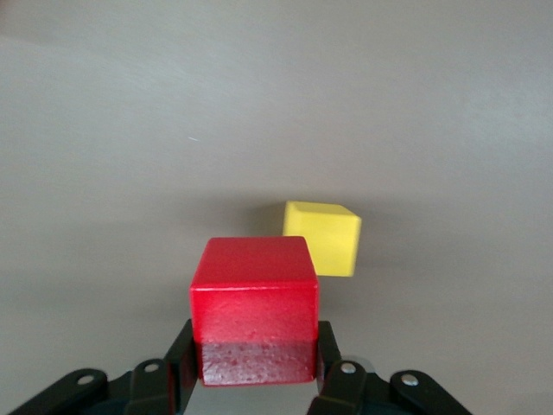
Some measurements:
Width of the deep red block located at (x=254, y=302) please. 5.0 centimetres.
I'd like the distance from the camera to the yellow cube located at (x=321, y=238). 25.5 centimetres.
